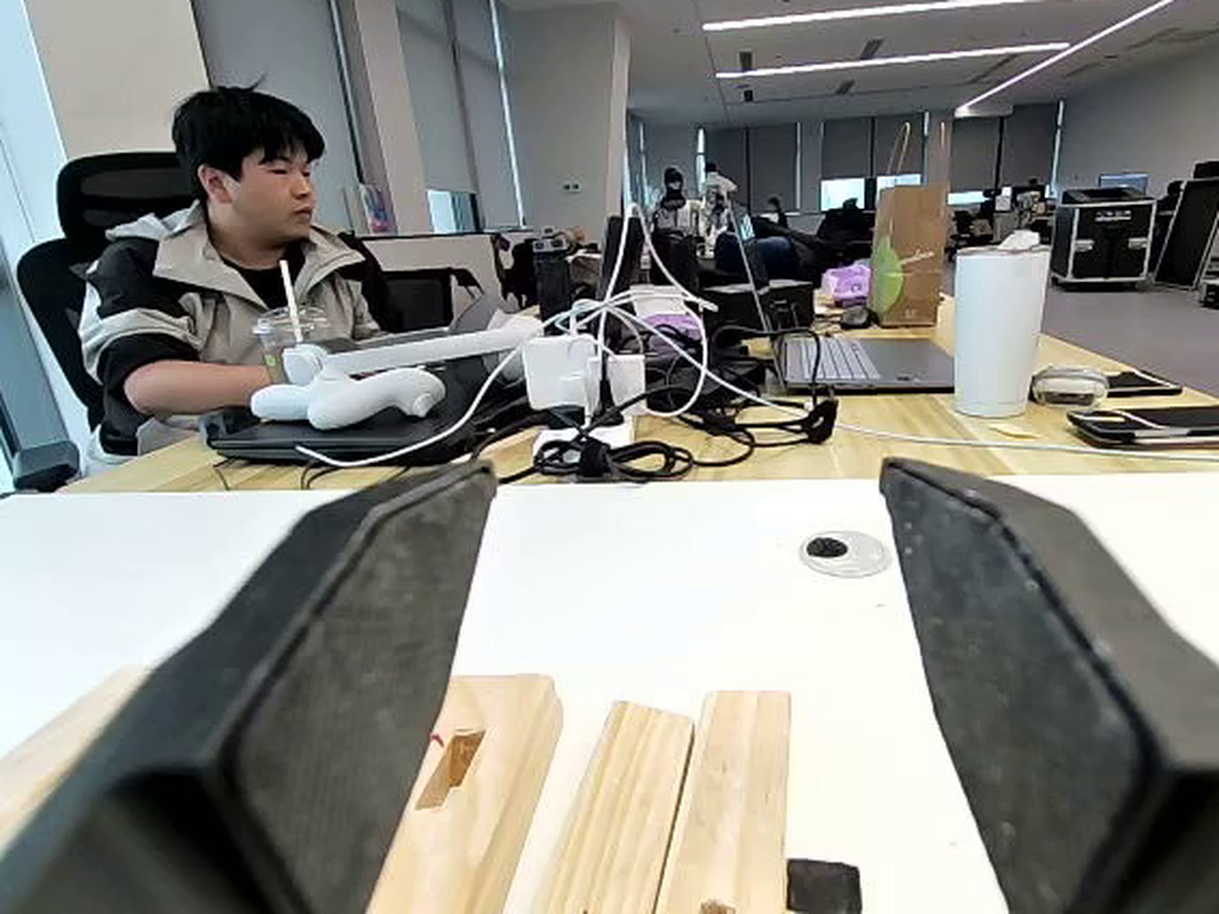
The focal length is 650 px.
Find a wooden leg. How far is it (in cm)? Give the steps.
Location: (723, 865)
Endpoints: (683, 802), (786, 804)
Span in pixels = sqrt((786 - 683)^2 + (804 - 802)^2) = 103 px
True span: about 3.4 cm
Depth = focal length * true span / span in pixels = 650 * 3.4 / 103 = 21.5 cm
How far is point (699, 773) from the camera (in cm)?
23.1
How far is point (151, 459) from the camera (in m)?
0.702
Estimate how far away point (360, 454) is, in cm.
64.7
